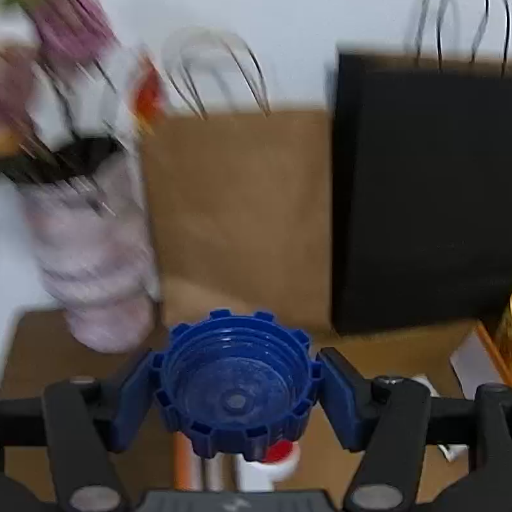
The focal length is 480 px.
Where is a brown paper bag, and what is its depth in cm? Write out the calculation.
Position in the image: (239, 187)
Endpoints: (144, 180), (329, 182)
Size in the image = √((329 − 144)² + (182 − 180)²) = 185 px
True size ≈ 20.7 cm
Distance = focal length × true size ÷ size in the image = 480 × 20.7 ÷ 185 = 53.7 cm
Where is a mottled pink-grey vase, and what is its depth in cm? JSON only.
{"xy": [88, 227], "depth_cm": 46.0}
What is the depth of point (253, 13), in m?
0.468
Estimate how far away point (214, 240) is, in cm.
55.5
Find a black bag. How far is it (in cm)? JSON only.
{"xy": [443, 149], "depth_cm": 46.0}
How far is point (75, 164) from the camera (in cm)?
46.1
